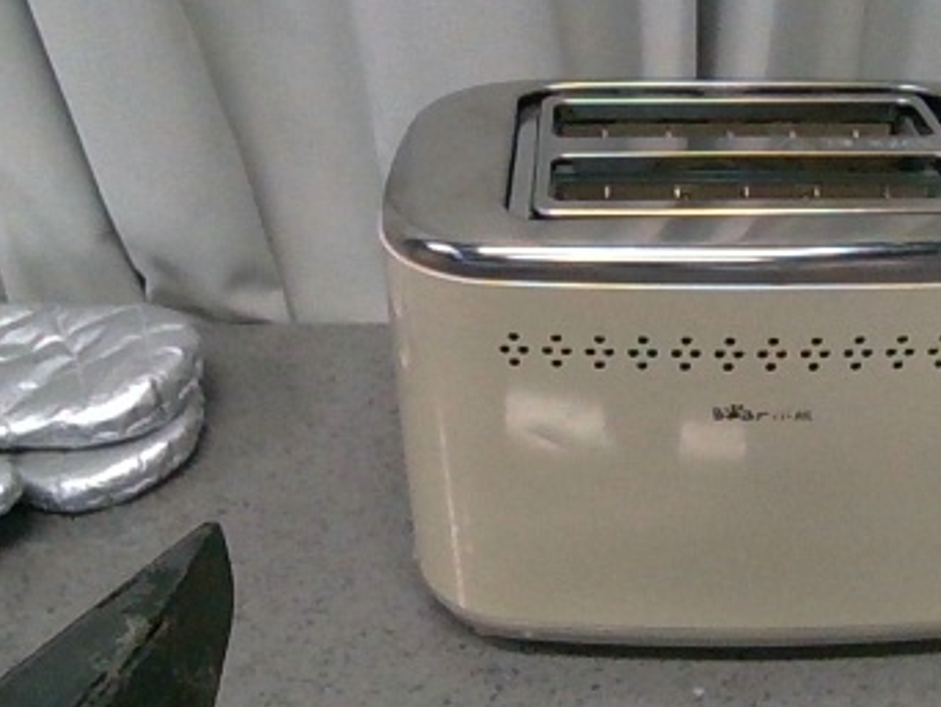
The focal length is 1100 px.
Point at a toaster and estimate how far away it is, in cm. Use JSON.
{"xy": [752, 347], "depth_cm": 33.5}
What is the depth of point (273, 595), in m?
0.447
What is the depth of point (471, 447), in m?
0.360
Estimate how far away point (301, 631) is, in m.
0.429
